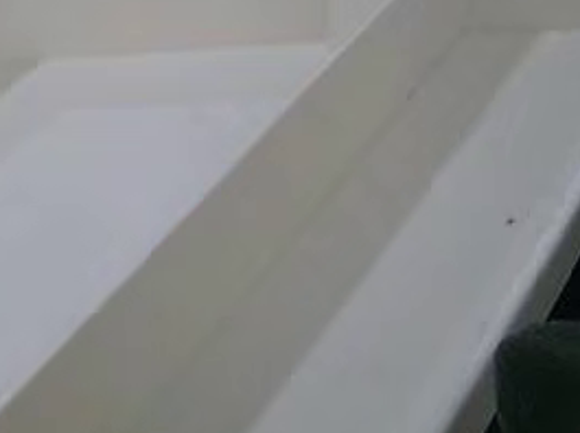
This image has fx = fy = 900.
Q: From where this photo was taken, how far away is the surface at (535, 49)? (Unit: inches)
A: about 9.2 inches
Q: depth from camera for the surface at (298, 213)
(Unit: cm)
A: about 18.9 centimeters
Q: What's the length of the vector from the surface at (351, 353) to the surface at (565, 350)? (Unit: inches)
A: about 3.1 inches
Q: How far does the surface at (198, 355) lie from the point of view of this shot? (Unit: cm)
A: about 16.9 centimeters
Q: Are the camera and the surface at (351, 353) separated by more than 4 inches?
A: yes
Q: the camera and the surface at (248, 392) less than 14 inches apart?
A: yes
